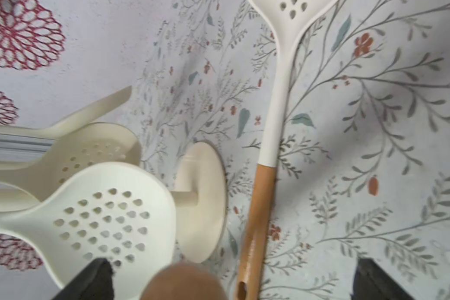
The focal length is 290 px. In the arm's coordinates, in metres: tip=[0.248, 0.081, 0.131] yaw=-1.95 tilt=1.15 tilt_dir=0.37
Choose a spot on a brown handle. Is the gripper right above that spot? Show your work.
Brown handle: at (248, 285)
Spot straight below the gripper: (427, 246)
Offset right in the picture ≈ -0.147 m
Offset up in the picture ≈ -0.047 m
Picture right, in the arm's axes = (cos(yaw), sin(yaw)) = (cos(-1.95), sin(-1.95)) = (-0.370, -0.929)
Picture up, in the arm's axes = (-sin(yaw), cos(yaw)) = (0.929, -0.370)
Move = offset right * picture right + offset up * picture up = -0.147 * (-0.370, -0.929) + (-0.047) * (0.929, -0.370) = (0.011, 0.154) m
Goal = tip + move = (0.248, 0.081) + (0.011, 0.154) = (0.259, 0.235) m
Length of the move = sqrt(0.011^2 + 0.154^2) = 0.154 m
Lined up (within 0.02 m)? 0.154 >= 0.02, so no
